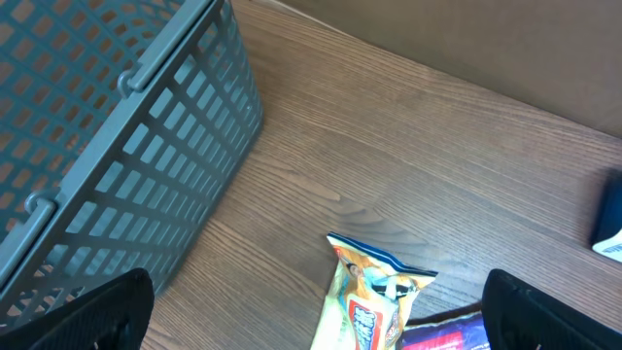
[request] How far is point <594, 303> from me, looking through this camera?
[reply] Estimated at 0.371 meters.
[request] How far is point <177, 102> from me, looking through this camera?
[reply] Estimated at 0.279 meters.
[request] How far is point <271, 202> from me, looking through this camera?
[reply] Estimated at 0.468 meters.
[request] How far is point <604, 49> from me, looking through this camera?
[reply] Estimated at 0.345 meters.
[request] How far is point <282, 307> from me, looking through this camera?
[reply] Estimated at 0.419 meters.
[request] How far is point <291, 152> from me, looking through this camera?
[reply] Estimated at 0.491 meters.
